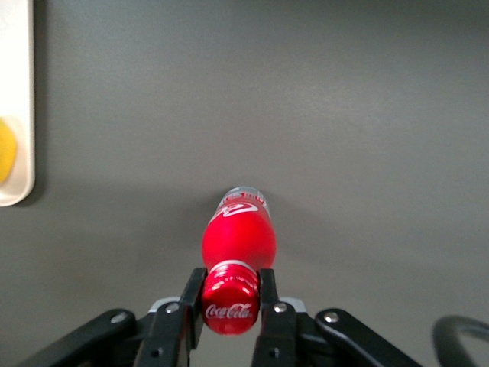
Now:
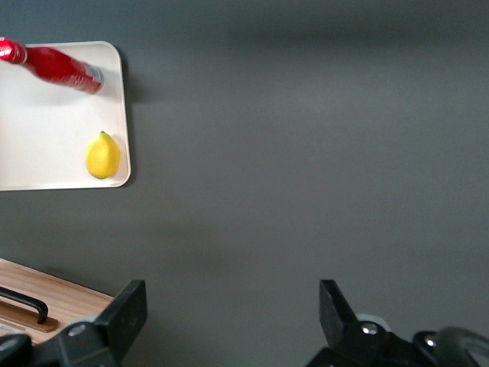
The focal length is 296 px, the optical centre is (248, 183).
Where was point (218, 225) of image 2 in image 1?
[176, 292]
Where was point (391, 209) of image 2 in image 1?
[460, 302]
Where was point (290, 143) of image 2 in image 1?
[318, 174]
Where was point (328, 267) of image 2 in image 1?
out of view
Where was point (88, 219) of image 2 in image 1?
out of view
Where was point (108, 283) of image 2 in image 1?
out of view
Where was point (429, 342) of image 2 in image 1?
on the gripper
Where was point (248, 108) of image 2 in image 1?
[255, 105]
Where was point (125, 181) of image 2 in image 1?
[22, 197]
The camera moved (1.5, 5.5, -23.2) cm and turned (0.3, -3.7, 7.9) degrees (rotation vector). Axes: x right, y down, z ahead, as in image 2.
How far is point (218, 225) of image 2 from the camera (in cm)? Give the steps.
In image 1: (176, 292)
Lens distortion: small
Without the rotation = (176, 292) rotated by (-0.3, 3.7, -7.9) degrees = (211, 300)
Parallax in y = 300 - 225 = 75 px
Pixels from centre = 300 - 183 = 117 px
Depth = (focal length * move down - pixels from centre * move ahead) / parallax = (296 * 5.5 - 117 * (-23.2)) / 75 = (1628 - (-2714.4)) / 75 = 4342.4 / 75 = 57.9 cm
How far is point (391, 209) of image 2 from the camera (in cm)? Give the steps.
In image 1: (460, 302)
Lens distortion: small
Without the rotation = (460, 302) rotated by (-0.3, 3.7, -7.9) degrees = (506, 277)
Parallax in x = 506 - 391 = 115 px
Pixels from centre = 506 - 248 = 258 px
Depth = (focal length * move right - pixels from centre * move ahead) / parallax = (296 * 1.5 - 258 * (-23.2)) / 115 = (444 - (-5985.6)) / 115 = 6429.6 / 115 = 55.9 cm
